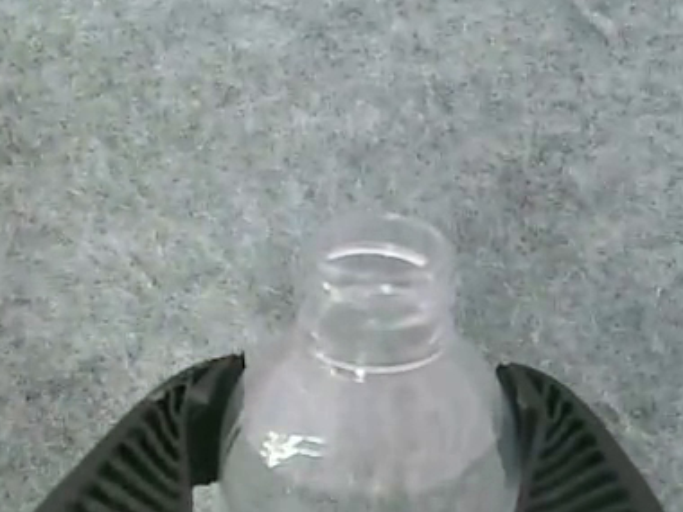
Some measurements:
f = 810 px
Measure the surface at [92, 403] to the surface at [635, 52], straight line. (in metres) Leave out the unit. 0.196
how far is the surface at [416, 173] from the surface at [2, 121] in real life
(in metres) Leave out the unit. 0.126
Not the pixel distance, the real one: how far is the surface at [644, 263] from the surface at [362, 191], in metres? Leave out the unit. 0.085
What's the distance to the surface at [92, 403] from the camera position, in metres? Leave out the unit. 0.220
